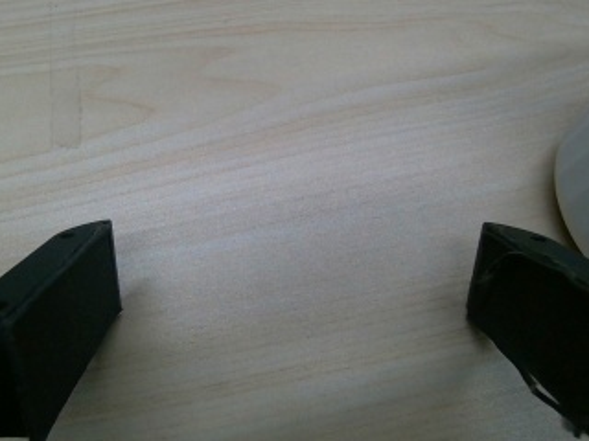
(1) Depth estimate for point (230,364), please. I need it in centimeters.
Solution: About 9.4cm
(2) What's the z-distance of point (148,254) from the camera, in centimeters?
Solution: About 10.4cm
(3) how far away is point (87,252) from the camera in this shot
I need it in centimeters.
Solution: About 7.5cm
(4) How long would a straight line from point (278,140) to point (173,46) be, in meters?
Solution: About 0.056m
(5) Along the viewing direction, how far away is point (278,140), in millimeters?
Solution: About 124mm
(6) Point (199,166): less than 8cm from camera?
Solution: No
